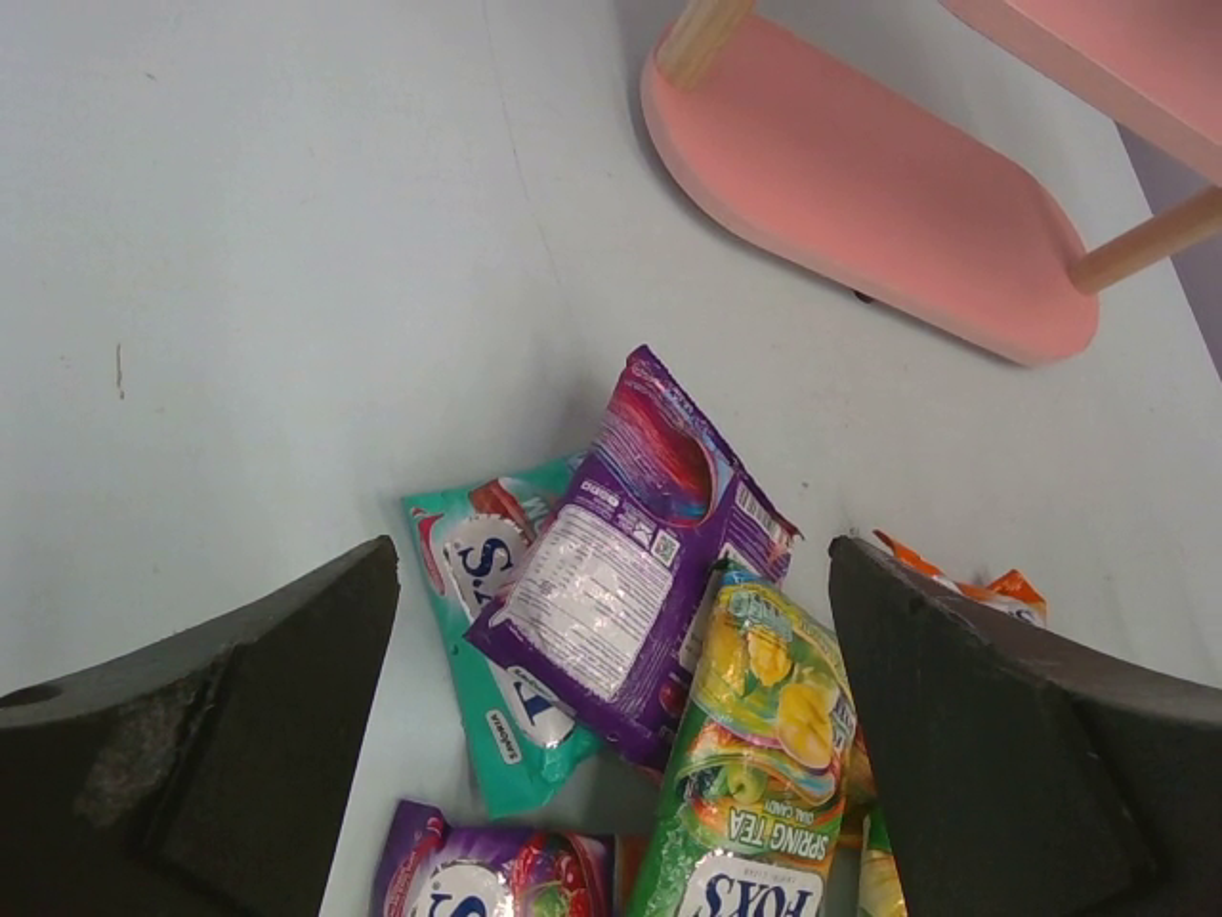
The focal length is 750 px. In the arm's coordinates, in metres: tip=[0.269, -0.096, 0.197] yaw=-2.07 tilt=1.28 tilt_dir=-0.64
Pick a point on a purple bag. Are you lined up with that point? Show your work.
Purple bag: at (621, 554)
Going straight down, the gripper lands at: (428, 656)
Gap right in the picture ≈ 0.061 m
Gap up in the picture ≈ 0.036 m
Picture right, in the arm's axes = (cos(yaw), sin(yaw)) = (cos(-2.07), sin(-2.07)) = (-0.479, -0.878)
Picture up, in the arm's axes = (-sin(yaw), cos(yaw)) = (0.878, -0.479)
Move = gap right × picture right + gap up × picture up = 0.061 × (-0.479, -0.878) + 0.036 × (0.878, -0.479) = (0.002, -0.071) m
Target = tip + move = (0.269, -0.096) + (0.002, -0.071) = (0.271, -0.167) m
Length of the move = √(0.002² + (-0.071)²) = 0.071 m
Lined up (within 0.02 m)? 0.071 ≥ 0.02, so no
